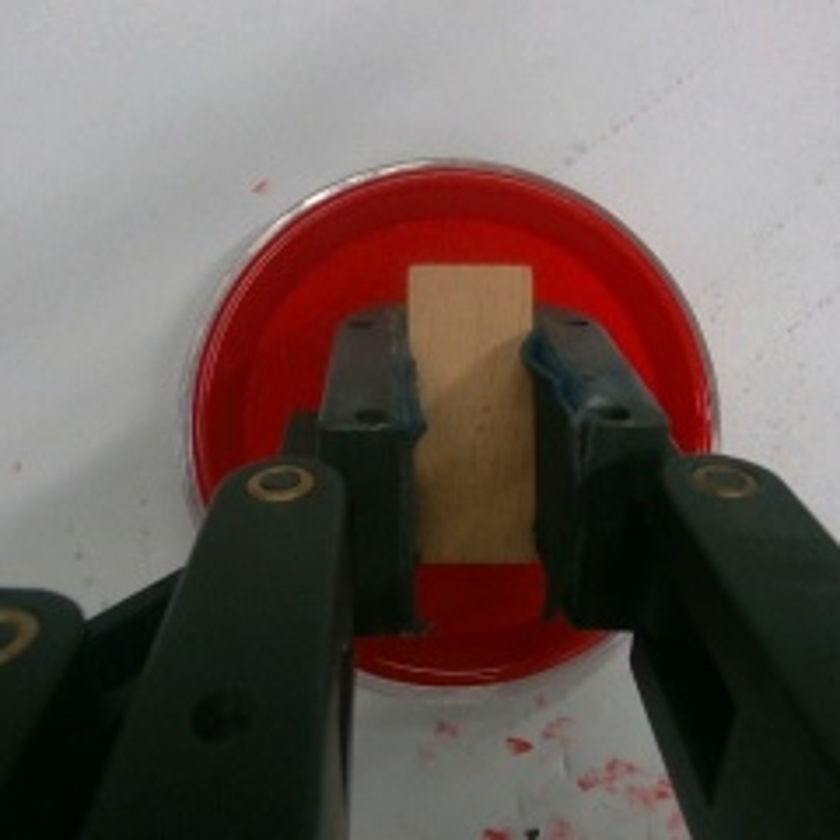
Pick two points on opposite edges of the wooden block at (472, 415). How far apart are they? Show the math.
Real size: about 3.9 cm
Edges: (469, 266), (476, 560)
Apparent size = sqrt((476 - 469)^2 + (560 - 266)^2) = 294 px
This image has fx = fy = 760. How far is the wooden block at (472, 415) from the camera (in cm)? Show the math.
Distance from the camera = focal length * real size / apparent size = 760 * 3.9 / 294 = 10.1 cm
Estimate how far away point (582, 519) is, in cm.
8.3
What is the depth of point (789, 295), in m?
0.13
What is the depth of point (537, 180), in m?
0.12
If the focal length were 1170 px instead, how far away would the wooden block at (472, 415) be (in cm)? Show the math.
Distance from the camera = focal length * real size / apparent size = 1170 * 3.9 / 294 = 15.5 cm
